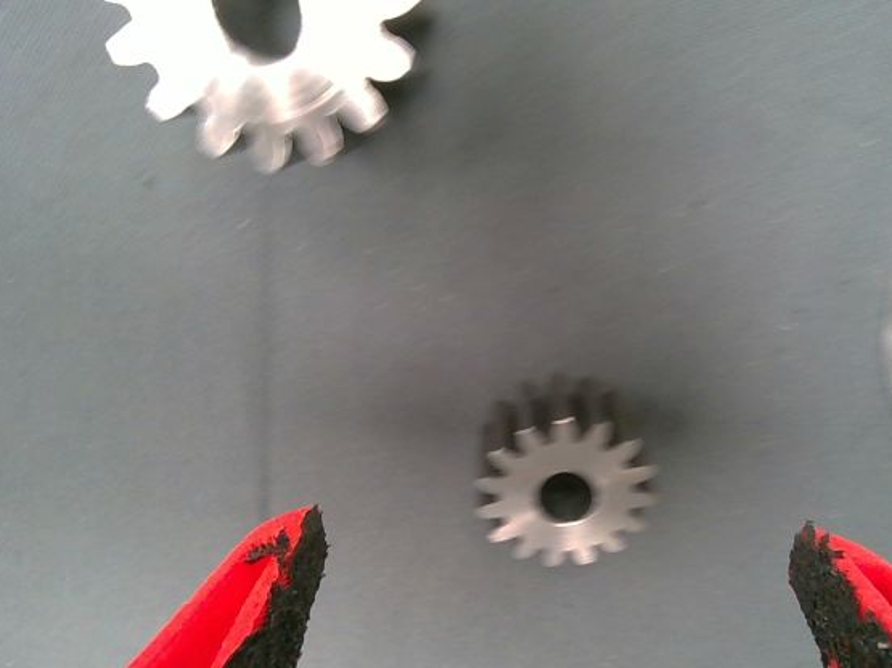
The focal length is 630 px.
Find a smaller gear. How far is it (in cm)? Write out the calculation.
Position in the image: (564, 492)
Opposite edges: (557, 565), (576, 384)
Apparent span = sqrt((576 - 557)^2 + (565 - 384)^2) = 182 px
True span: about 4.7 cm
Depth = focal length * true span / apparent span = 630 * 4.7 / 182 = 16.3 cm
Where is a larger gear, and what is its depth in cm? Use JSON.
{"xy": [169, 40], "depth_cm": 10.3}
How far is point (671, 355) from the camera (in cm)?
16.1
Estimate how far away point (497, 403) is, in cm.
16.8
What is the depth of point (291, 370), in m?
0.164
